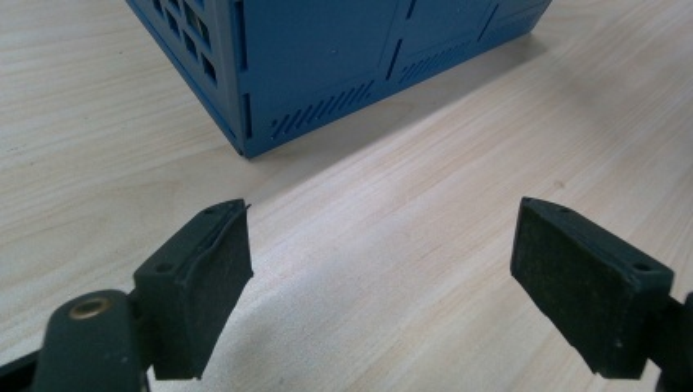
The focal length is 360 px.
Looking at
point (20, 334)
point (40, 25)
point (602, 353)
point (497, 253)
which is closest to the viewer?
point (602, 353)

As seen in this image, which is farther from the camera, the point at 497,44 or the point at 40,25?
the point at 497,44

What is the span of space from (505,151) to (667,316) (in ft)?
0.50

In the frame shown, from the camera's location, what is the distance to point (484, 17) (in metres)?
0.20

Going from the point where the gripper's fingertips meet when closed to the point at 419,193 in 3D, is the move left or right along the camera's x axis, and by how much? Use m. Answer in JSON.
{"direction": "right", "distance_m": 0.026}

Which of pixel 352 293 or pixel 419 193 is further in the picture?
pixel 419 193

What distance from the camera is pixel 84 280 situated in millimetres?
127

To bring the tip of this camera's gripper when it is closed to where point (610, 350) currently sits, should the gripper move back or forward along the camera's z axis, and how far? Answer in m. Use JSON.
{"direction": "back", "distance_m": 0.046}

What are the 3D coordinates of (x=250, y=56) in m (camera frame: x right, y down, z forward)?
(-0.034, -0.049, 0.125)

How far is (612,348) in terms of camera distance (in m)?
0.07

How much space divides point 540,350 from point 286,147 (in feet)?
0.47

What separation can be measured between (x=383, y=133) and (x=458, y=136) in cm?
4.5

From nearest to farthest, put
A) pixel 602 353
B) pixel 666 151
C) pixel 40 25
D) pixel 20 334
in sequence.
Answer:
pixel 602 353 < pixel 20 334 < pixel 40 25 < pixel 666 151

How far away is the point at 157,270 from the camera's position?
6.4 centimetres

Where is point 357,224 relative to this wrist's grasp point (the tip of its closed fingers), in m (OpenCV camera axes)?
(-0.005, 0.005, 0.046)

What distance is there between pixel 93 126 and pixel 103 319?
0.459ft

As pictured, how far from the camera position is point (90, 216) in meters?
0.14

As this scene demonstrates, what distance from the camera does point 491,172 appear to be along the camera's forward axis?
0.19m

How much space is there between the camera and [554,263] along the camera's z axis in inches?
3.18

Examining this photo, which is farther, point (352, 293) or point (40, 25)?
point (40, 25)

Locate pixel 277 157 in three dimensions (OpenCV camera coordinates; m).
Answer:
(-0.034, -0.019, 0.171)

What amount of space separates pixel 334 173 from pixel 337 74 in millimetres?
46

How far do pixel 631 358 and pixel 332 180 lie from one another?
126mm

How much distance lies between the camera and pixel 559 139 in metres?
0.22

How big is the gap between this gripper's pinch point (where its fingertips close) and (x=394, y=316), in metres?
0.05

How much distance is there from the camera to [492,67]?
0.794 feet

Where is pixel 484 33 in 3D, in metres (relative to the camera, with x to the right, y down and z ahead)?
(0.086, -0.101, 0.219)
